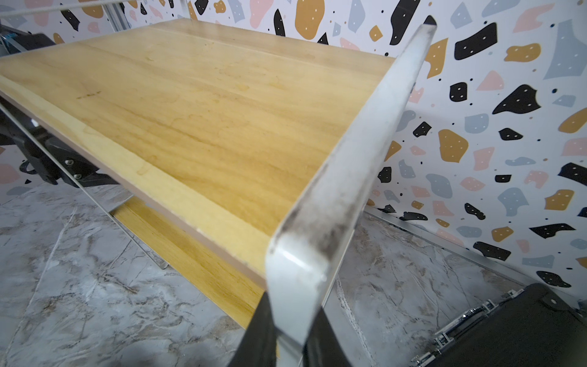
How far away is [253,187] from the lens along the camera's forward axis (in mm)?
79

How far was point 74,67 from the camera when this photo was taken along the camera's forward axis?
15.8 cm

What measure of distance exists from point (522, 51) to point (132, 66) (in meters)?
0.426

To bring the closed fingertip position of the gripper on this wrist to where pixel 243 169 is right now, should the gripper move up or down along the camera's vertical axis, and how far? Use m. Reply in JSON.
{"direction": "up", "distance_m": 0.056}

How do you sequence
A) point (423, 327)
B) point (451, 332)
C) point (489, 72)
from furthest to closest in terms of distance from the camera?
1. point (423, 327)
2. point (451, 332)
3. point (489, 72)

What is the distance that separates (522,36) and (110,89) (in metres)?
0.428

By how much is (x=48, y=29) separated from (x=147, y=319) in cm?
67.4

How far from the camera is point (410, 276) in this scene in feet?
1.270

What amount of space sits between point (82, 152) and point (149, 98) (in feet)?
0.148

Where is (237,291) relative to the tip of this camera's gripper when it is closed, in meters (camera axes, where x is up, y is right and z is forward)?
(-0.055, -0.054, 0.118)

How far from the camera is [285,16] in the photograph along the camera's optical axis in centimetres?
37.2

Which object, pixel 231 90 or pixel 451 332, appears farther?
pixel 451 332

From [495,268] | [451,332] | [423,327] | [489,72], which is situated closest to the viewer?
[489,72]

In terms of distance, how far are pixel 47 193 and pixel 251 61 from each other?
66.6 cm

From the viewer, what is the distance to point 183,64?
0.529 ft

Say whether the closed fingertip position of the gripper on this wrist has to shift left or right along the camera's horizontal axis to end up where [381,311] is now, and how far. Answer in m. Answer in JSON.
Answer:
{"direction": "right", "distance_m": 0.155}

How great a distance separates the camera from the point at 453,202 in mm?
408

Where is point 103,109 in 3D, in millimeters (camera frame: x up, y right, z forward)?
(39, -107, 117)

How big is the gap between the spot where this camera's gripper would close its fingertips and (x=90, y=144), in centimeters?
11.8

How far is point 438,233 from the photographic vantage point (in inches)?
18.20

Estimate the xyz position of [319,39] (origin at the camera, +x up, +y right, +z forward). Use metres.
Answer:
(0.237, 0.054, 0.364)

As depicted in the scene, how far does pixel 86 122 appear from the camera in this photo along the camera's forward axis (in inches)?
4.30

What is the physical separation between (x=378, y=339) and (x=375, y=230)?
0.191 metres

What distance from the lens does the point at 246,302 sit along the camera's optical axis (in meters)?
0.206

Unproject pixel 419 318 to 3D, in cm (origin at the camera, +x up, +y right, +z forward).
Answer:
(-21.2, 21.8, 34.2)

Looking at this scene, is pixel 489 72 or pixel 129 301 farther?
pixel 129 301
